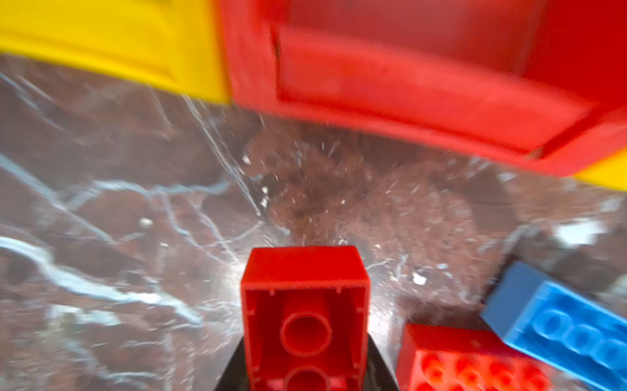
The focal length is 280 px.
Query: which is deeper the spot at pixel (339, 279) or the spot at pixel (418, 112)
Result: the spot at pixel (418, 112)
Query: Depth check: which is nearer the camera, the red bin near (405, 86) or the spot at pixel (541, 67)?
Result: the red bin near (405, 86)
Query: Distance from camera to the spot at pixel (113, 348) minus distance to the red lego near (304, 331): what is it?
Result: 7.5 centimeters
